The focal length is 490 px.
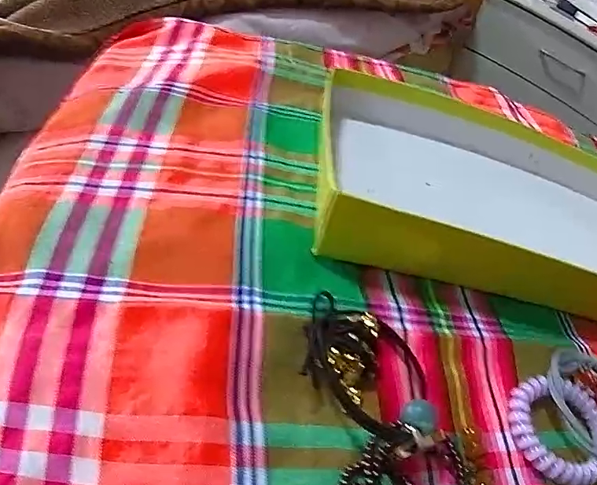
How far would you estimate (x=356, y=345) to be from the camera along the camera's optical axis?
0.548ft

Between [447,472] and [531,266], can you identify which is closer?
[447,472]

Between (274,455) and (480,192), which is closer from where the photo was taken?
(274,455)

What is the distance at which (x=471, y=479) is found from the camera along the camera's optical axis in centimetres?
14.4

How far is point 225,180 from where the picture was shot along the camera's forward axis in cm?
23.6

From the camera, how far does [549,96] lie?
882mm

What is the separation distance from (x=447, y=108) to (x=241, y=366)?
23.7 centimetres

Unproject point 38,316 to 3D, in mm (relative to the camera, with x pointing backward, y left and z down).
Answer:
(-156, 94, 21)

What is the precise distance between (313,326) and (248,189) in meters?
0.089

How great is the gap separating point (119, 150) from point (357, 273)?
0.137 m

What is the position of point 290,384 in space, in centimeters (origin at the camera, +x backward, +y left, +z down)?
(-15.9, 0.3, 4.8)

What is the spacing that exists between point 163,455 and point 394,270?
5.01 inches

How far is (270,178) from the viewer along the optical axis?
246 millimetres

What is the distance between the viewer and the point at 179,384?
0.149 meters

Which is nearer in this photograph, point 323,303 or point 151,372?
point 151,372

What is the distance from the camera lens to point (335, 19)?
624mm

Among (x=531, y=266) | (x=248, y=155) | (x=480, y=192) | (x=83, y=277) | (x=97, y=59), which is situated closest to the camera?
(x=83, y=277)

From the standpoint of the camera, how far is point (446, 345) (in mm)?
186

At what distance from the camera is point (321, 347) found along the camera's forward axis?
16.4 cm

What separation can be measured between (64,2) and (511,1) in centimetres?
79.9

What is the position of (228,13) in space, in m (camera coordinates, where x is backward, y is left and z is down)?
(-0.524, 0.085, -0.275)

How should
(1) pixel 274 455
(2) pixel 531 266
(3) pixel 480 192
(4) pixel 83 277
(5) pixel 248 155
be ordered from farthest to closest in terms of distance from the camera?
(3) pixel 480 192 → (5) pixel 248 155 → (2) pixel 531 266 → (4) pixel 83 277 → (1) pixel 274 455

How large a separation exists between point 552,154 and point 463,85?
0.131 metres
